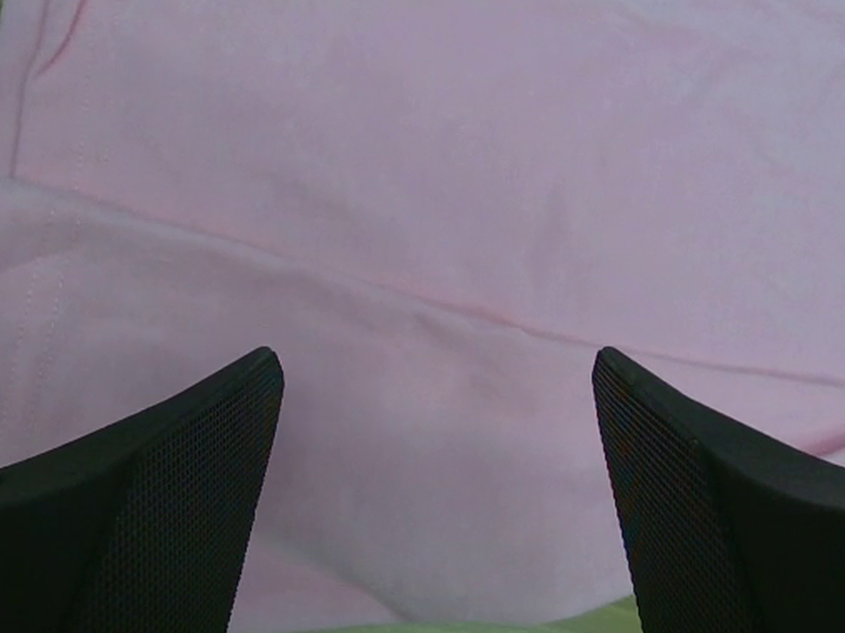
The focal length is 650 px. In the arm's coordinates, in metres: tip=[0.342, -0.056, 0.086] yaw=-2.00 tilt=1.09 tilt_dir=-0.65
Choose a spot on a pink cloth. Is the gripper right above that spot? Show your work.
Pink cloth: at (435, 137)
Spot straight below the gripper: (359, 373)
Error right in the picture ≈ 0.024 m
Error up in the picture ≈ 0.082 m
Picture right, in the arm's axes = (cos(yaw), sin(yaw)) = (cos(-2.00), sin(-2.00)) = (-0.416, -0.909)
Picture up, in the arm's axes = (-sin(yaw), cos(yaw)) = (0.909, -0.416)
Move = error right × picture right + error up × picture up = 0.024 × (-0.416, -0.909) + 0.082 × (0.909, -0.416) = (0.065, -0.056) m
Goal = tip + move = (0.342, -0.056) + (0.065, -0.056) = (0.407, -0.112) m
Distance to move = √(0.065² + (-0.056)²) = 0.086 m
Lined up (within 0.02 m)? 0.086 ≥ 0.02, so no
